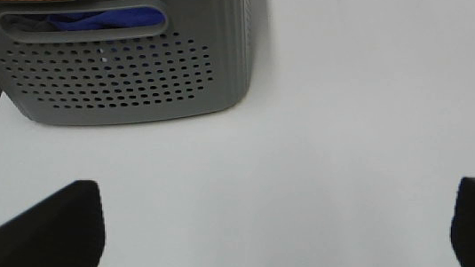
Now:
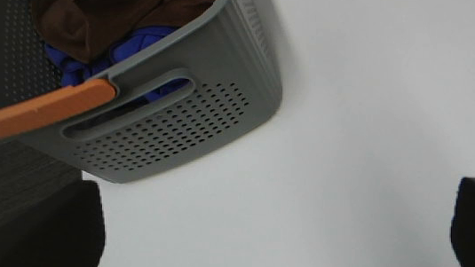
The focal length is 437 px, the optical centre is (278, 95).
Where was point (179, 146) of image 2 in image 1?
[120, 99]
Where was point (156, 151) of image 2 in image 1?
[93, 94]
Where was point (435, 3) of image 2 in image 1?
[422, 58]
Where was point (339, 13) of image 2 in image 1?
[328, 38]
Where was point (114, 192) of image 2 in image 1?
[25, 129]
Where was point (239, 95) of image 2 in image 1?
[206, 64]
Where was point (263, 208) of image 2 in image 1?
[185, 196]
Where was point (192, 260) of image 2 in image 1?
hidden
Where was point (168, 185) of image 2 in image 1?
[89, 142]
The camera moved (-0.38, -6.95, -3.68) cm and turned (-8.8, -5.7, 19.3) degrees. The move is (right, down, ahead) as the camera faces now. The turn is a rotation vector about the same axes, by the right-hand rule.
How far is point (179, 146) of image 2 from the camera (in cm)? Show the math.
Match in image 1: (120, 99)
Lens distortion: small
Without the rotation = (120, 99) rotated by (8.8, 5.7, -19.3) degrees = (165, 77)
Shift in y = 77 − 146 = -69 px
Pixels from centre = 77 − 95 = -18 px
Depth = (focal length × move down − pixels from centre × move ahead) ÷ shift = (437 × (-6.95) − (-18) × (-3.68)) ÷ (-69) = (-3037.15 − 66.24) ÷ (-69) = -3103.39 ÷ (-69) = 45.0 cm
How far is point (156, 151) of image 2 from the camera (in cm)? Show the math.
Match in image 1: (93, 94)
Lens distortion: small
Without the rotation = (93, 94) rotated by (8.8, 5.7, -19.3) degrees = (140, 81)
Shift in y = 81 − 151 = -70 px
Pixels from centre = 81 − 95 = -14 px
Depth = (focal length × move down − pixels from centre × move ahead) ÷ shift = (437 × (-6.95) − (-14) × (-3.68)) ÷ (-70) = (-3037.15 − 51.52) ÷ (-70) = -3088.67 ÷ (-70) = 44.1 cm
